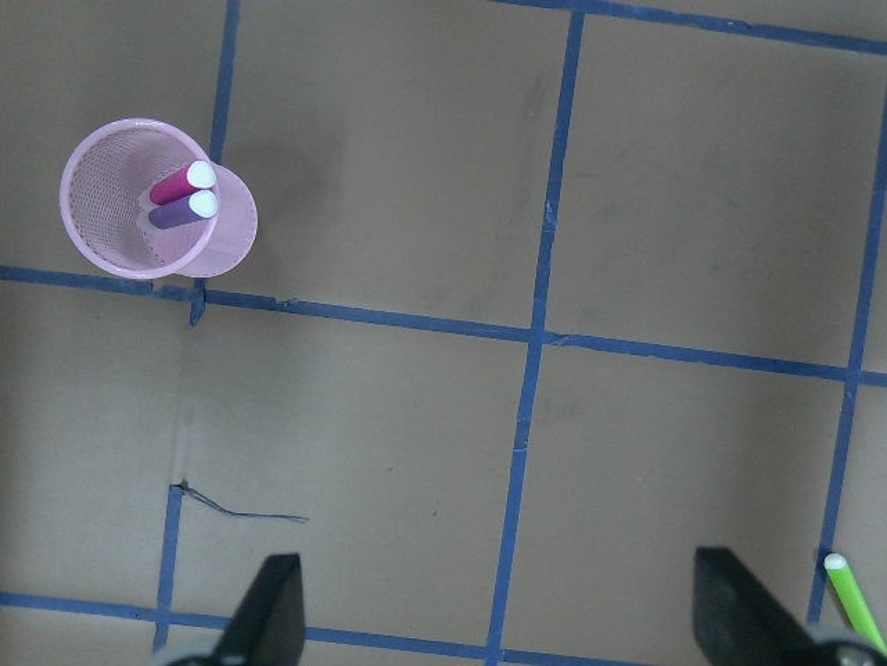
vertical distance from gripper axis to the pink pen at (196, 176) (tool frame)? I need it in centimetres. up by 12.2 cm
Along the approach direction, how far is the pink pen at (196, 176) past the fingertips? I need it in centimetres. 21.2 cm
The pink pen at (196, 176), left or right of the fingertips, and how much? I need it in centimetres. left by 15.1 cm
